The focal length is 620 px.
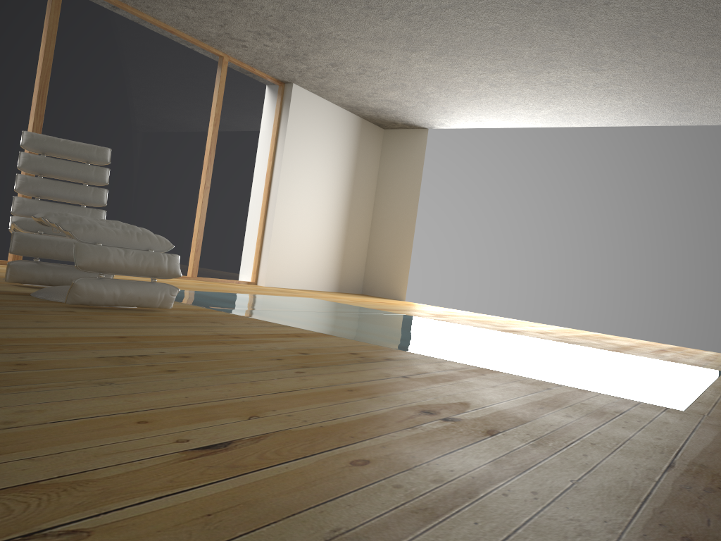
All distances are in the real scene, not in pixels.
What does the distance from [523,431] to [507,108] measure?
6.18 m

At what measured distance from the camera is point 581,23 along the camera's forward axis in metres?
4.78

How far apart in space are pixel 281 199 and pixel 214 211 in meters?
0.94

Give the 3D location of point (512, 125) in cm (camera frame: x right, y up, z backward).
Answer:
(194, 162, -798)

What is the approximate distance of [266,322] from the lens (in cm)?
337

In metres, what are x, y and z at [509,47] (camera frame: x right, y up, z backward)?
(1.30, 1.78, -5.44)

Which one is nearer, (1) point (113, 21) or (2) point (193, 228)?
(1) point (113, 21)

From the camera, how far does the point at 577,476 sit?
126 cm

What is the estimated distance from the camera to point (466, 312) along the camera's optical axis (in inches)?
312

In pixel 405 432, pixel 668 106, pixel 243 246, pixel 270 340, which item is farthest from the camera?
pixel 243 246

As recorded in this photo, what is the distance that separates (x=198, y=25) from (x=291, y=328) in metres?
3.89

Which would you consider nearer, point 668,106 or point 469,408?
point 469,408

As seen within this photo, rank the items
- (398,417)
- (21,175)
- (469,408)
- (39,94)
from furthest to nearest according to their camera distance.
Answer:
(39,94)
(21,175)
(469,408)
(398,417)

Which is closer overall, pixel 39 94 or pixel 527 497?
pixel 527 497

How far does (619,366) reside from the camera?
3639 millimetres

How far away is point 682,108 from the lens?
641cm

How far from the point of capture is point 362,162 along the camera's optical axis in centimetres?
882

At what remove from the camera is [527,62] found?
18.8 feet

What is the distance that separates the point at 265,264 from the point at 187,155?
5.37 feet

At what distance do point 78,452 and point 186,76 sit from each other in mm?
5879

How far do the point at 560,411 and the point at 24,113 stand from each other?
15.8 feet

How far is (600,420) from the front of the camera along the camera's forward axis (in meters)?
1.90

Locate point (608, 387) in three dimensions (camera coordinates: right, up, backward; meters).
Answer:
(1.07, -0.58, -2.68)
